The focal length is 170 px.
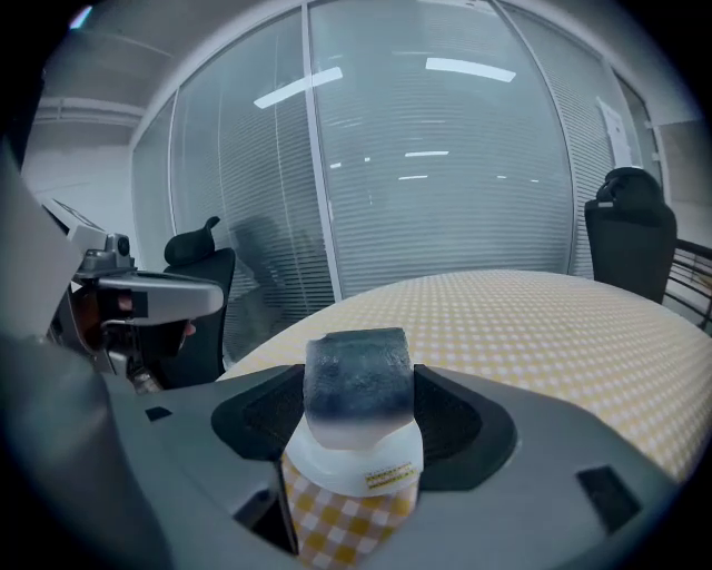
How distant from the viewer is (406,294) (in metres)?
0.38

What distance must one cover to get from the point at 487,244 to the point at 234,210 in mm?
1095

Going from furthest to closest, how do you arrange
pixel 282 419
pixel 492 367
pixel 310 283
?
pixel 310 283, pixel 492 367, pixel 282 419

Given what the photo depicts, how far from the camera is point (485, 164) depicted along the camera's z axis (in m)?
0.43

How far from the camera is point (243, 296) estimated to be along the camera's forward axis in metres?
0.82

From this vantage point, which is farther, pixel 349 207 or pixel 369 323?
pixel 349 207

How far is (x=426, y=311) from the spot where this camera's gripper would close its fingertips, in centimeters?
23.3

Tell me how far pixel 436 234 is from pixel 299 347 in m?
0.55

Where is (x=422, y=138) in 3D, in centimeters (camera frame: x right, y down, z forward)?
(22.0, -49.3, 44.4)

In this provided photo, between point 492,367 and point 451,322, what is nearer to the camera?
point 492,367

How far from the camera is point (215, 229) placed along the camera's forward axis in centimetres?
71.6

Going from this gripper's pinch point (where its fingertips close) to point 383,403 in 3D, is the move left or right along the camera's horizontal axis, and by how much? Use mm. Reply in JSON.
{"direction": "right", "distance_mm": 20}

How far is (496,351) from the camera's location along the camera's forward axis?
168 mm

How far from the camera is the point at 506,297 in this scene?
281 millimetres

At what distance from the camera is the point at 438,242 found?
0.55 m

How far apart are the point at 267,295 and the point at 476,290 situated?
850mm

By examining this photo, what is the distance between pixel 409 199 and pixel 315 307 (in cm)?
58.8

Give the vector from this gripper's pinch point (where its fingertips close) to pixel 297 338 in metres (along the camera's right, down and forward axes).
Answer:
(-0.093, 0.039, 0.160)

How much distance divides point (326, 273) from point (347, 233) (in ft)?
0.61

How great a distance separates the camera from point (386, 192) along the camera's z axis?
532 mm

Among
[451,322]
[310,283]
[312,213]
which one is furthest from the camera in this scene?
[310,283]

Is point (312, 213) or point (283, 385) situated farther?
point (312, 213)

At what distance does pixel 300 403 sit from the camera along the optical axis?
0.258ft

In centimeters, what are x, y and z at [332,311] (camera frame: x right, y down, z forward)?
(-5.3, 5.8, 35.2)

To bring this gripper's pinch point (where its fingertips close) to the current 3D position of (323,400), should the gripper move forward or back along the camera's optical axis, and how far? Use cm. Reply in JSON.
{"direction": "back", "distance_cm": 3.0}

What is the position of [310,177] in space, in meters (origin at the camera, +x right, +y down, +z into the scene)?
(-0.175, -0.402, 0.562)

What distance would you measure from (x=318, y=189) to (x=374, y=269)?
0.36 meters
